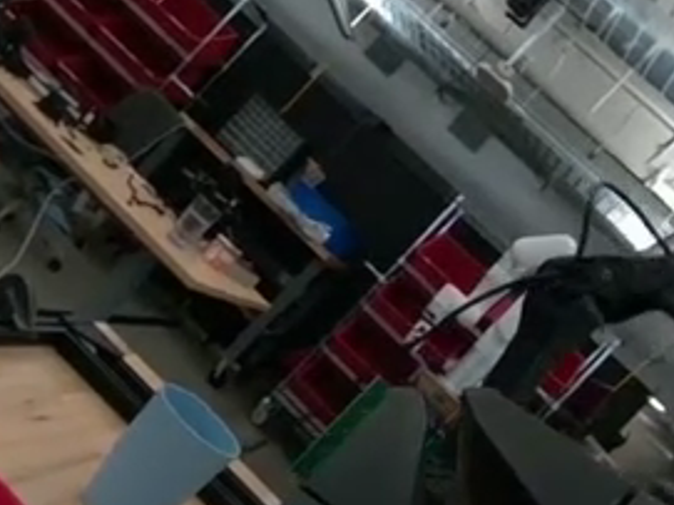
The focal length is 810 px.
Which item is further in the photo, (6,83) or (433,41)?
(433,41)

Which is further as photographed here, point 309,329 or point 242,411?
point 309,329

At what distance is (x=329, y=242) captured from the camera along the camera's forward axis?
4.634 metres

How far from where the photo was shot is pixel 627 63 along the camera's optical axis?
389.2 cm

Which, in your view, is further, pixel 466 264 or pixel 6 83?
pixel 466 264

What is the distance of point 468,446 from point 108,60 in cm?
498.7

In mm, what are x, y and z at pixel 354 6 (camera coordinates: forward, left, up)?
(4971, -110, 1492)

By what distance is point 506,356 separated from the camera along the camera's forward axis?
78.1 centimetres

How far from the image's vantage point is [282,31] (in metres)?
4.959

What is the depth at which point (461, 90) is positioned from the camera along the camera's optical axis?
4879mm

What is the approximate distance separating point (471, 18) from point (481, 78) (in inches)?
14.51

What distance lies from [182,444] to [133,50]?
454.5 centimetres

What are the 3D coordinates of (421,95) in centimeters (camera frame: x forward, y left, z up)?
(491.6, -51.6, 94.4)

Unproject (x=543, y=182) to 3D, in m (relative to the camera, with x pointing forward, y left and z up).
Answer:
(4.813, -1.240, 0.415)

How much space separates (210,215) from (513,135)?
2.821 metres

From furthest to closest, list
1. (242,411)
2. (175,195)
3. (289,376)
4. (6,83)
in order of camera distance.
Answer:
(289,376) → (242,411) → (175,195) → (6,83)

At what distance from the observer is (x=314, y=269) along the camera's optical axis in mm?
4604

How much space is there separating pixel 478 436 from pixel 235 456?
1.816ft

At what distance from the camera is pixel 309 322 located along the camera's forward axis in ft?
15.179

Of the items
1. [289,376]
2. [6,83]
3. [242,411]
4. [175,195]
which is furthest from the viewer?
[289,376]

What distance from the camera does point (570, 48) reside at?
4554 mm

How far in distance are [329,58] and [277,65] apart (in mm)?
329

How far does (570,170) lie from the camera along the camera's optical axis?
4.673m
